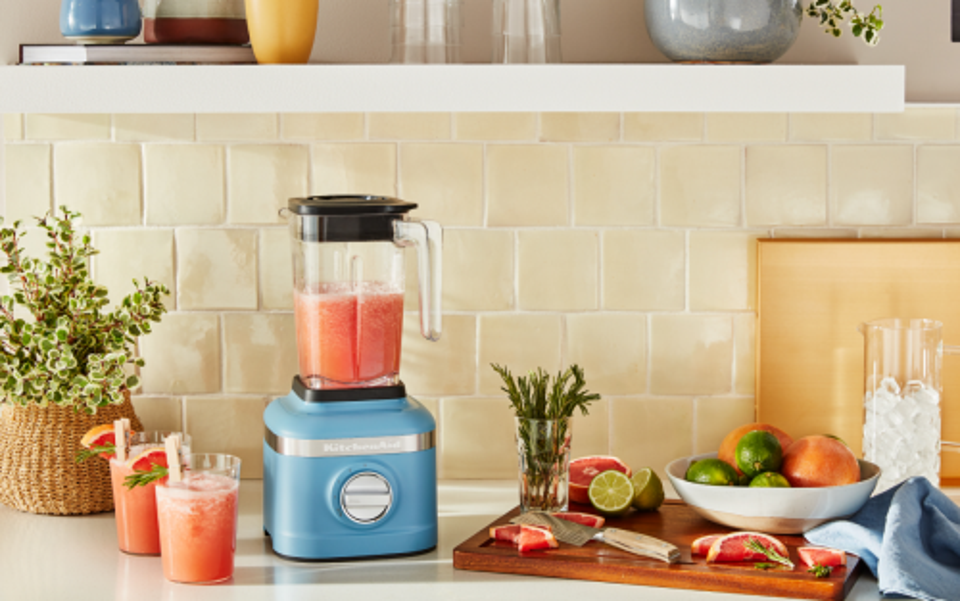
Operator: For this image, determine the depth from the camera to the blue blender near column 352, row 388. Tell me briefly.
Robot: Close to 1.77 metres.
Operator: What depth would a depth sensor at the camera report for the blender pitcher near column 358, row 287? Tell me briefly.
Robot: I'd say 1.82 metres.
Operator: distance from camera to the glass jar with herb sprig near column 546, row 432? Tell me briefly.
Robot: Depth: 1.85 metres.
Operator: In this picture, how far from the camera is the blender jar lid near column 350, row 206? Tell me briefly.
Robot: Looks like 1.77 metres.
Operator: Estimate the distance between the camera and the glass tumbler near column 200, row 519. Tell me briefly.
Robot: About 1.68 metres from the camera.
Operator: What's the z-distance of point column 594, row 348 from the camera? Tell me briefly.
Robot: It's 2.06 metres away.
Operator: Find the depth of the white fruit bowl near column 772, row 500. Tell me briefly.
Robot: Estimated at 1.75 metres.
